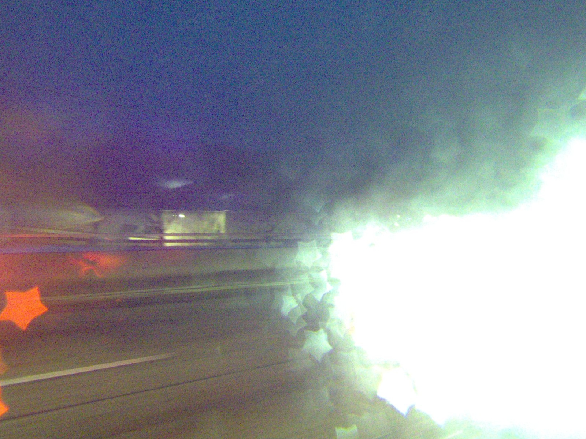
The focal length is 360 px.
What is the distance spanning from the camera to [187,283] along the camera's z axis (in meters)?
7.42

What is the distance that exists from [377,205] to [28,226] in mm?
47577

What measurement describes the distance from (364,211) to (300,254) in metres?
37.3

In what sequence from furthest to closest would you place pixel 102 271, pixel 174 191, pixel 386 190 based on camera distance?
1. pixel 386 190
2. pixel 174 191
3. pixel 102 271

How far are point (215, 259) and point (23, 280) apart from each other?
3.47 metres

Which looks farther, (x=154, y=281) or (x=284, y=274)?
(x=284, y=274)

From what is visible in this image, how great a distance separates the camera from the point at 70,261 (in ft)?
21.0

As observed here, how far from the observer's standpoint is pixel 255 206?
4214cm

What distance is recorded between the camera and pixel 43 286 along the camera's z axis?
6081mm

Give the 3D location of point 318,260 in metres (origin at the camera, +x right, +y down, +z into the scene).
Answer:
(0.67, 1.02, 9.41)

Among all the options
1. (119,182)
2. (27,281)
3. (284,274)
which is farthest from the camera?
(119,182)

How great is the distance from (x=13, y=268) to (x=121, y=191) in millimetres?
32438

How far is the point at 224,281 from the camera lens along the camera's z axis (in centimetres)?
784

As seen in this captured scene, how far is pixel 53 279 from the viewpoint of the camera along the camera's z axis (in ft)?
20.4

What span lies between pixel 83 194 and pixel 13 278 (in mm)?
33052

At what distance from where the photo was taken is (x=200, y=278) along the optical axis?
24.9ft

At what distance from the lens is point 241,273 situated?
811 cm

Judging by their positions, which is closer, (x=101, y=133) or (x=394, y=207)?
(x=101, y=133)

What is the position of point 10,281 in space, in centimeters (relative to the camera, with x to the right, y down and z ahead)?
(-477, 100, 588)

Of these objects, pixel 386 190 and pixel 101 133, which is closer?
pixel 101 133

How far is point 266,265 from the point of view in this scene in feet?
28.0

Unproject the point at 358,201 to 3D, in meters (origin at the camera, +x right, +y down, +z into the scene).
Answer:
(8.21, -2.17, 45.84)

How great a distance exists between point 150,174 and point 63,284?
1171 inches
